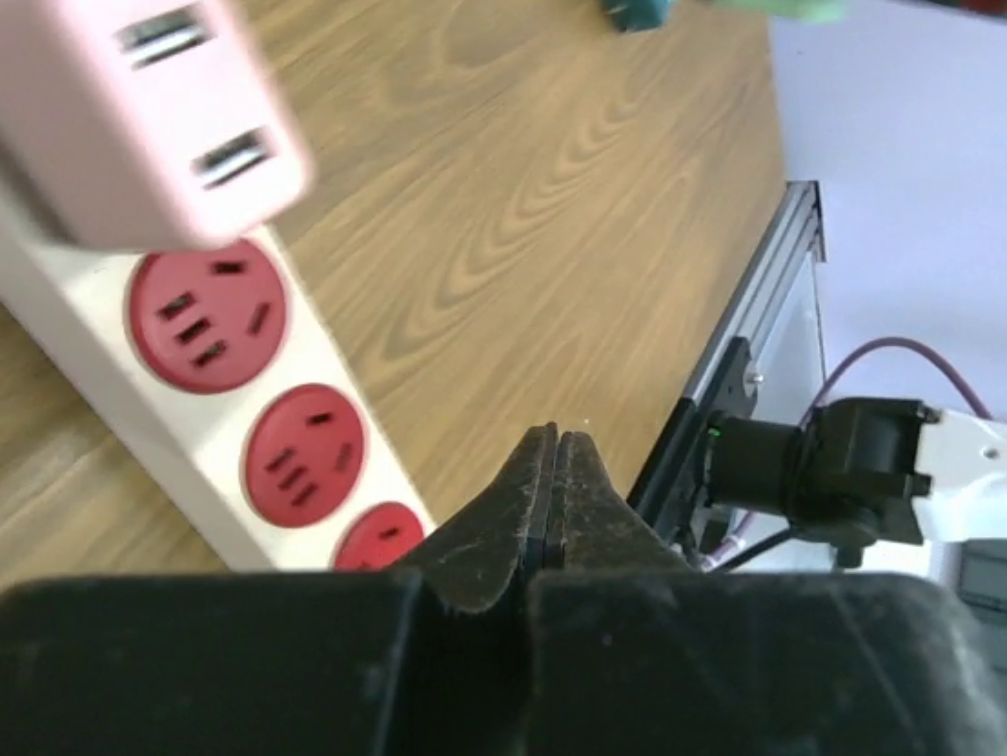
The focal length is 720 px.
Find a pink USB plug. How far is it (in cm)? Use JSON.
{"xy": [148, 124], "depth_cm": 9.6}
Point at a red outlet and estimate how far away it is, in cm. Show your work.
Pixel: (208, 308)
Opposite edges: (129, 331), (286, 308)
Apparent size = sqrt((286 - 129)**2 + (331 - 308)**2) = 159 px
Physical size ~ 3.4 cm
Distance from the camera = focal length * physical size / apparent size = 720 * 3.4 / 159 = 15.4 cm
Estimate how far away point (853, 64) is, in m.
0.577
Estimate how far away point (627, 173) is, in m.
0.377
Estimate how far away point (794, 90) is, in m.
0.609
